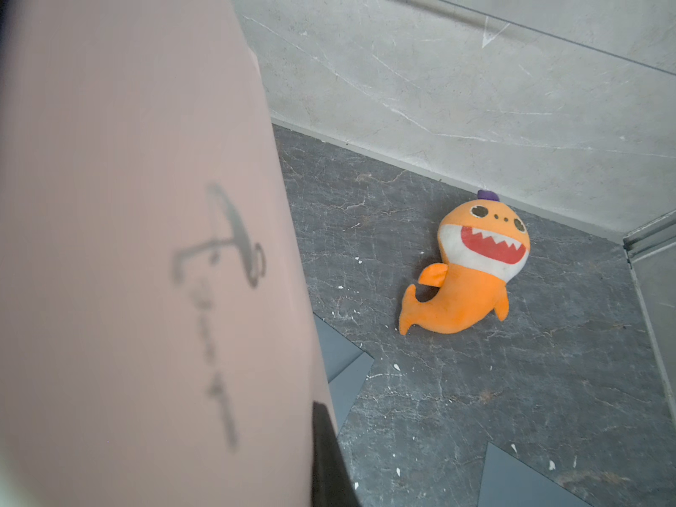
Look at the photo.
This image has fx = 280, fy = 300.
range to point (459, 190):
22 in
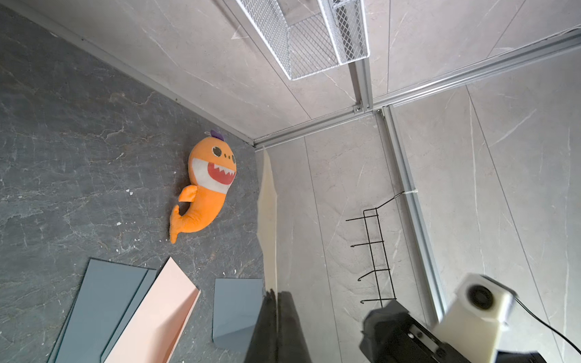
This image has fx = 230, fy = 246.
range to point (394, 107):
30 in
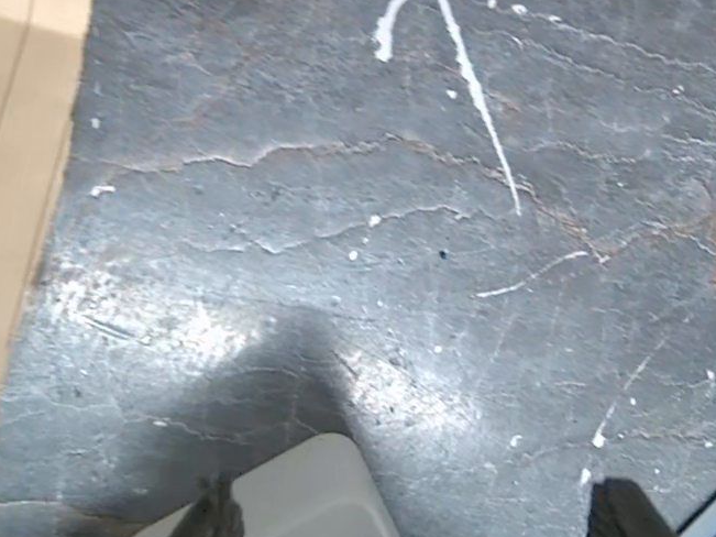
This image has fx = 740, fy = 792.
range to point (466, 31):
7 in
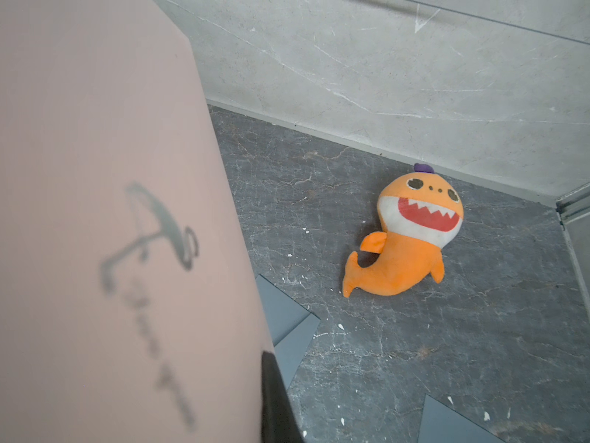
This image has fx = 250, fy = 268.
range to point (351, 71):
18 in
